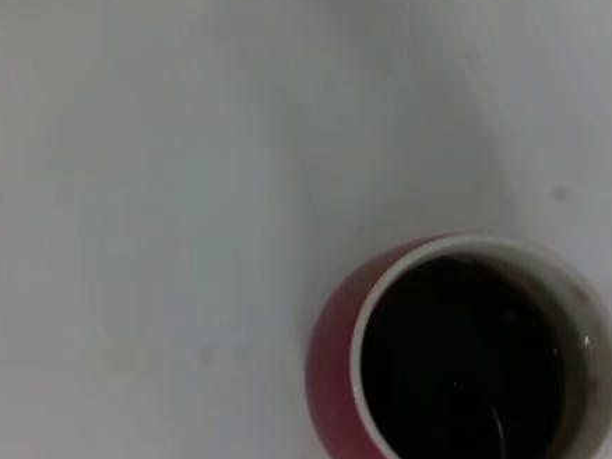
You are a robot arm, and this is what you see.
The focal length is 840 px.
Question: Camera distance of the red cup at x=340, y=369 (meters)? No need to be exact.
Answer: It's 0.24 m away.

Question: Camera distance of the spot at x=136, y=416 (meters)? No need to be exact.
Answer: It's 0.30 m away.

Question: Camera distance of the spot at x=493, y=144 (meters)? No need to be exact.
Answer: It's 0.34 m away.

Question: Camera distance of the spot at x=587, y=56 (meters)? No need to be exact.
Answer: It's 0.35 m away.

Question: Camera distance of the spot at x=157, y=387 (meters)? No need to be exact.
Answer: It's 0.31 m away.

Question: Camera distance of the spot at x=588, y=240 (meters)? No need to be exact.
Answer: It's 0.33 m away.

